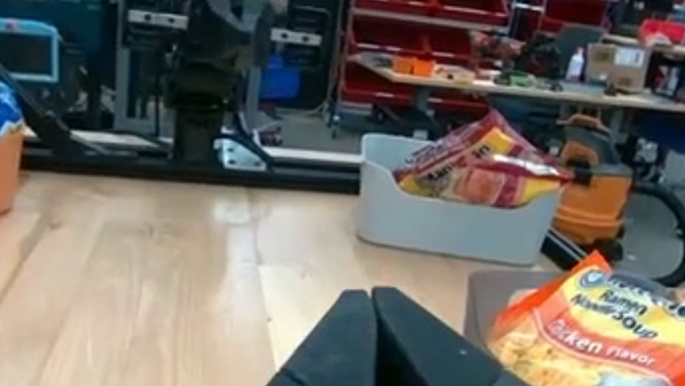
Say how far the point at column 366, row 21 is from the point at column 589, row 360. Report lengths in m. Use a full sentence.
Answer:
In the real scene, the point at column 366, row 21 and the point at column 589, row 360 are separated by 4.43 m, point to point.
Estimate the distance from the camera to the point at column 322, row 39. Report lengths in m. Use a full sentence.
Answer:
The point at column 322, row 39 sits 0.62 m from the camera.
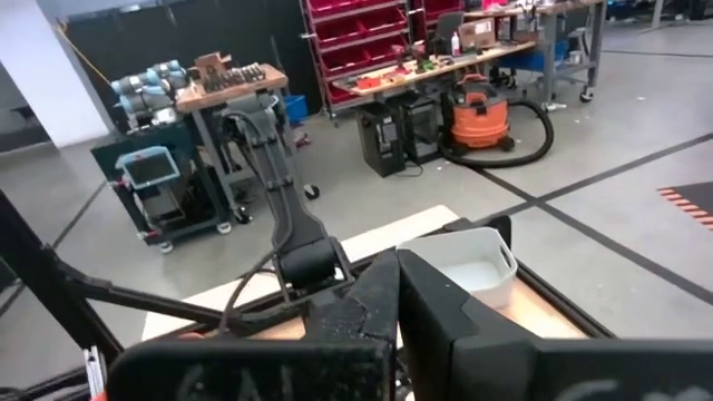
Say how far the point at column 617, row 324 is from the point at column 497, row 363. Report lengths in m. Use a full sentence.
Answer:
In the real scene, the point at column 617, row 324 and the point at column 497, row 363 are separated by 1.85 m, point to point.
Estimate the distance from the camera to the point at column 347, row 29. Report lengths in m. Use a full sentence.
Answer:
The point at column 347, row 29 sits 4.18 m from the camera.
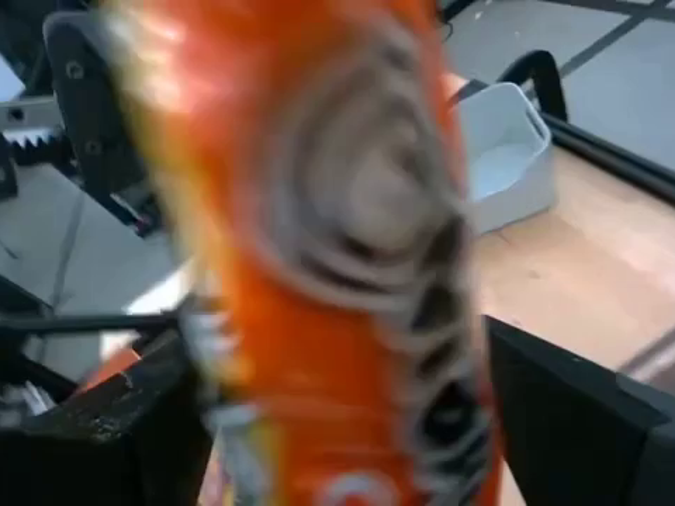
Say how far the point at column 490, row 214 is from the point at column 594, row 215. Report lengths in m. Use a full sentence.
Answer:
In the real scene, the point at column 490, row 214 and the point at column 594, row 215 are separated by 0.09 m, point to point.
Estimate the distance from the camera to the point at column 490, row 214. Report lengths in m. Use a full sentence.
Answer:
The point at column 490, row 214 sits 0.48 m from the camera.
